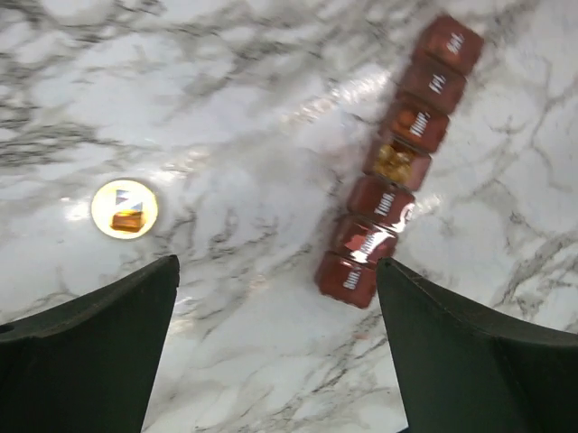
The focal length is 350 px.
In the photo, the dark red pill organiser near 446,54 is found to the right of the gripper.
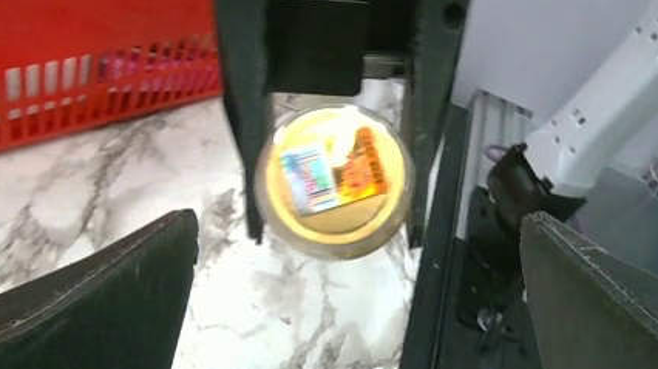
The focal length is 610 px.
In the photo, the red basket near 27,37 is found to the left of the gripper.
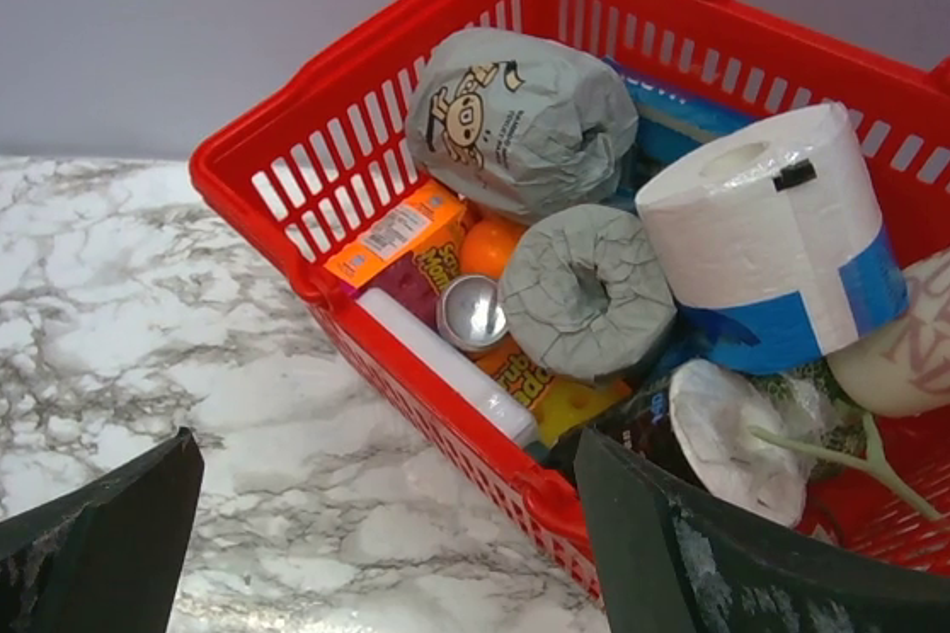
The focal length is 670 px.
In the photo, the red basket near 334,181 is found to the left of the gripper.
